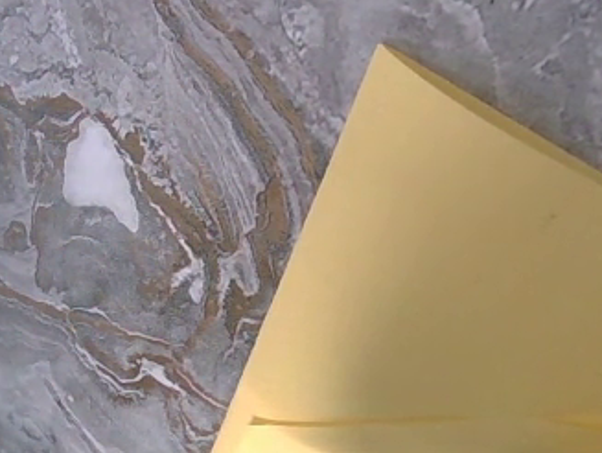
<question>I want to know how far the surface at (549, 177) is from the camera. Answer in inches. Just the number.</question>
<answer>3.1</answer>
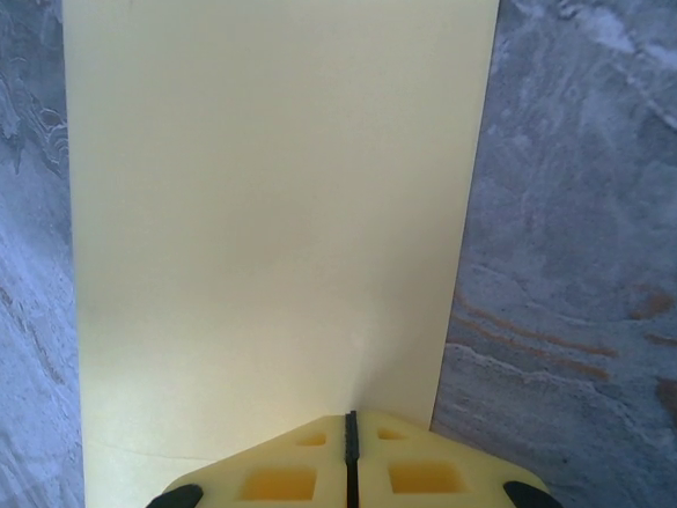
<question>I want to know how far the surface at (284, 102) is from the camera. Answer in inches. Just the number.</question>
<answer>3.6</answer>
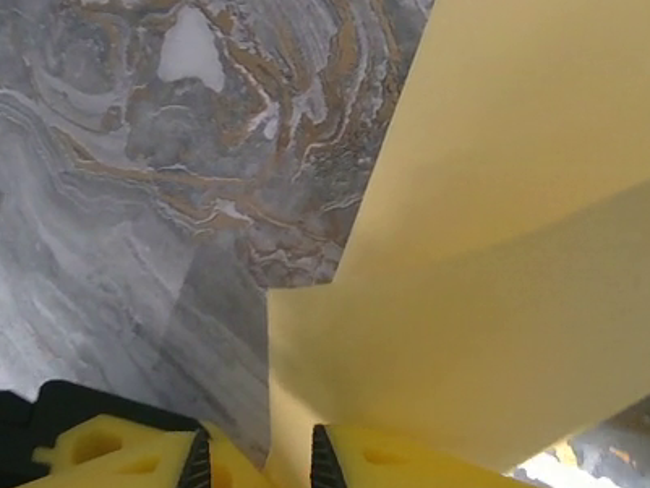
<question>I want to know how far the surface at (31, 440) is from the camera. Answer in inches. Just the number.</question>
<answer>4.6</answer>
